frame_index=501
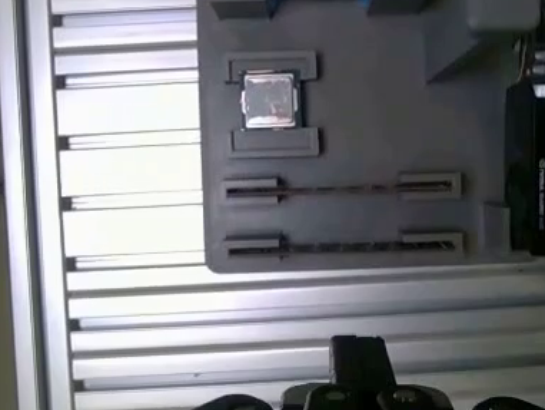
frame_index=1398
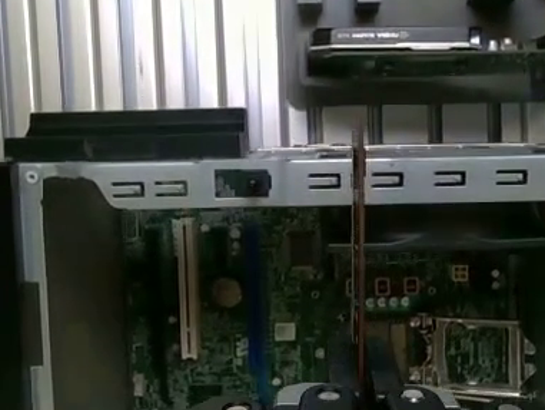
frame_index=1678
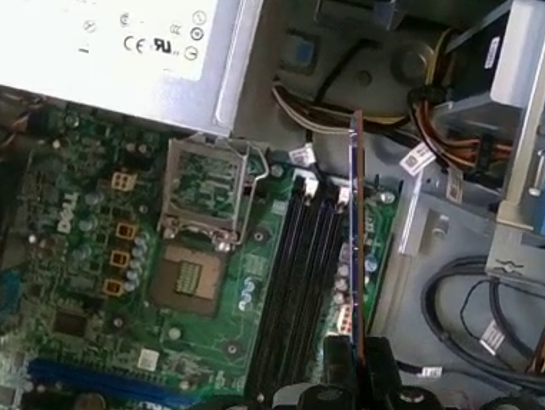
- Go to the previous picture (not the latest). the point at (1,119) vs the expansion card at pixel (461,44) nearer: the expansion card at pixel (461,44)
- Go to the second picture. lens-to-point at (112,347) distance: 350 mm
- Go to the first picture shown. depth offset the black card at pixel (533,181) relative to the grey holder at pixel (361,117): -71 mm
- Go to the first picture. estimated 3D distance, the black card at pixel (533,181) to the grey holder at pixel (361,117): 114 mm
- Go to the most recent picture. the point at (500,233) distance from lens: 310 mm
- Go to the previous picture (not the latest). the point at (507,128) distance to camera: 356 mm
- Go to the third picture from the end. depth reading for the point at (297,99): 345 mm
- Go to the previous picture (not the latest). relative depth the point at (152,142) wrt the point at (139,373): -156 mm
